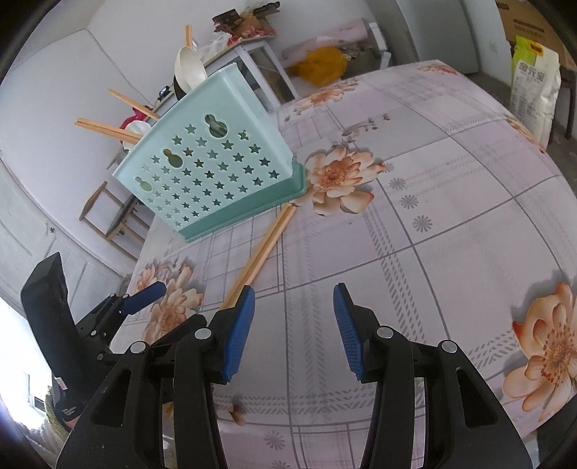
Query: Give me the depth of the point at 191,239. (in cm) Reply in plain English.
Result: It's roughly 27.9 cm from the lens.
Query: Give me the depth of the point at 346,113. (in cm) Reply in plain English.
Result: It's roughly 29.4 cm from the lens.
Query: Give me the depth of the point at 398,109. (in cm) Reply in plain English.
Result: It's roughly 24.1 cm from the lens.
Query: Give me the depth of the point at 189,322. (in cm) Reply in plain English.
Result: It's roughly 15.0 cm from the lens.
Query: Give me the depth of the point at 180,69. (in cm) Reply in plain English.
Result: It's roughly 12.9 cm from the lens.
